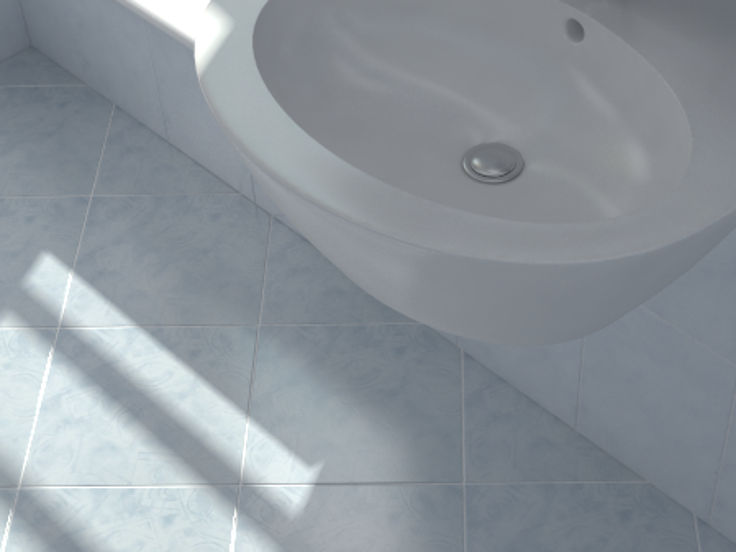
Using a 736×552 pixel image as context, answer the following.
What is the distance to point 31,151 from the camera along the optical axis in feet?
9.06

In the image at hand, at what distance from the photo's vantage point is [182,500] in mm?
2146

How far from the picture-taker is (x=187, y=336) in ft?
7.84

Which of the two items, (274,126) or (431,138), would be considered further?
(431,138)

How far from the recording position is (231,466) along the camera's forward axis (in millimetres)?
2189

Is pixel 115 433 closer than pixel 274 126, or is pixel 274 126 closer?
pixel 274 126

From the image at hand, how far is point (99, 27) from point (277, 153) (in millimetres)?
1448

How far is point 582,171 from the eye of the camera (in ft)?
5.01

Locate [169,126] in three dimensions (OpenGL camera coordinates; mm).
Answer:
(-366, 275, -2720)

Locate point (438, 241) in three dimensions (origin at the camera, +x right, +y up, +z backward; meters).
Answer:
(0.06, 0.03, -1.28)

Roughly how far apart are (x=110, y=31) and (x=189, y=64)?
0.81 feet

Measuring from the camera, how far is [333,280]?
8.09 feet

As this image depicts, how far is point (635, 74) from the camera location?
1.49m

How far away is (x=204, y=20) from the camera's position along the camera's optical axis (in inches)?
60.6

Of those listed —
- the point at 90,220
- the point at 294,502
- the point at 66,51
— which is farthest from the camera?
the point at 66,51

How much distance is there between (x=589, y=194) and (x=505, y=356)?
0.77 meters

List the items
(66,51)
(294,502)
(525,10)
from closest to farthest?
(525,10), (294,502), (66,51)

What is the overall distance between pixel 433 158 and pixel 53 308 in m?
1.08

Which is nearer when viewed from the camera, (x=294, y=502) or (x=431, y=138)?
(x=431, y=138)

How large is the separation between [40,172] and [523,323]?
1553 millimetres

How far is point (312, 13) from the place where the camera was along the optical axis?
1630 mm

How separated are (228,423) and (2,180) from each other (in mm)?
757

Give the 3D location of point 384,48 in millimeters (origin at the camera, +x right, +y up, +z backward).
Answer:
(19, 256, -1653)
